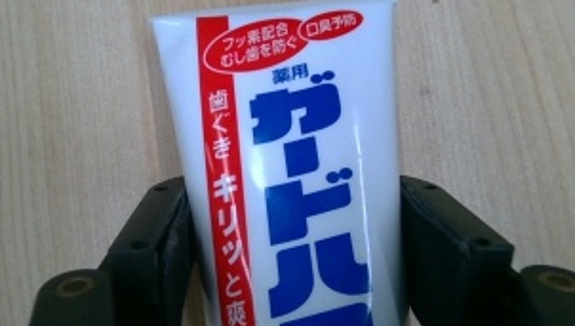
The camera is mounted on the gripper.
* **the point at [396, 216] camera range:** 3 inches
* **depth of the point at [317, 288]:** 3 inches
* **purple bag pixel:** not visible
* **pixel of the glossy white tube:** [303, 197]
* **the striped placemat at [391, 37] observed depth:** not in frame
